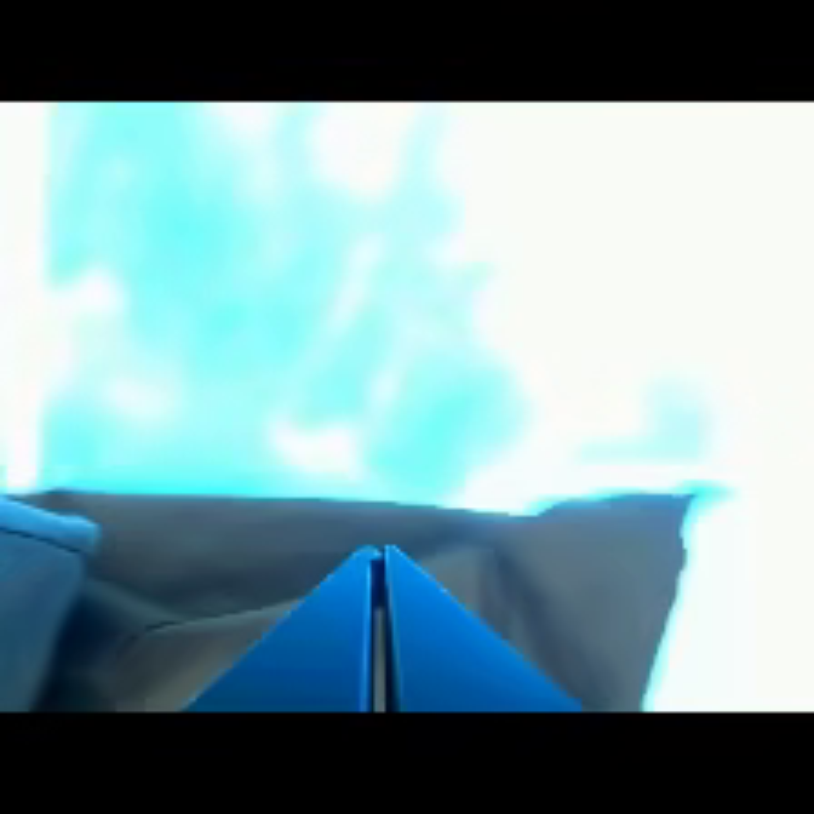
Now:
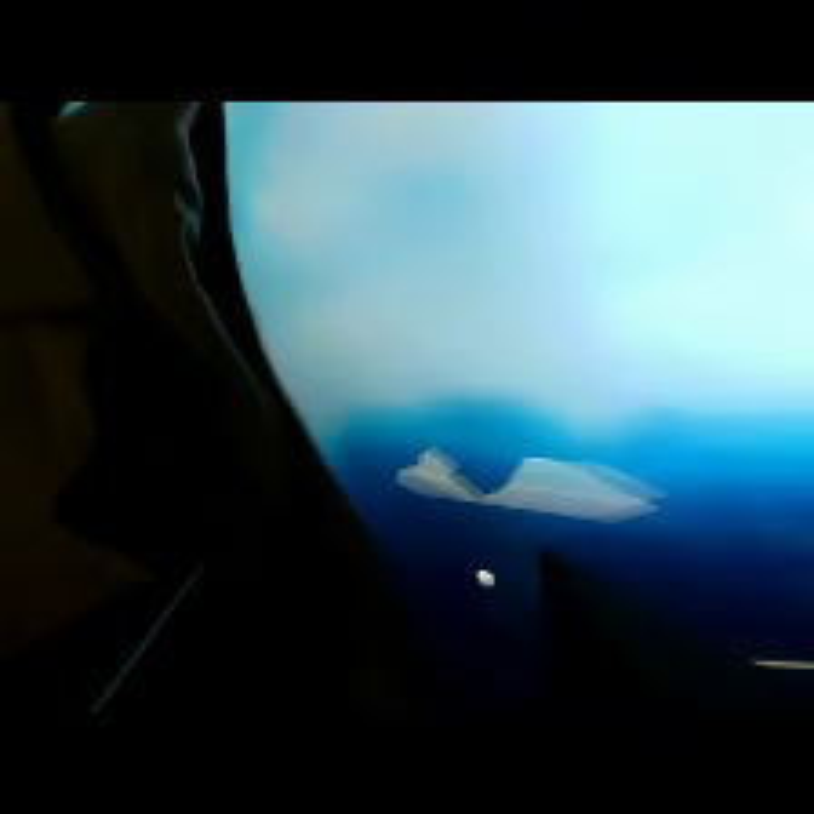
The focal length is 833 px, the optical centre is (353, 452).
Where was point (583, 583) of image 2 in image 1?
on the gripper
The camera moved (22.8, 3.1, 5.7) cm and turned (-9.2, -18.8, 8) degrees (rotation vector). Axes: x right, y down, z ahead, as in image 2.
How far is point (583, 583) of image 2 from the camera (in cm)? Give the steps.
Same point in image 1: it moves with the camera, so can't triangulate
Depth by eye ≈ 13.6 cm
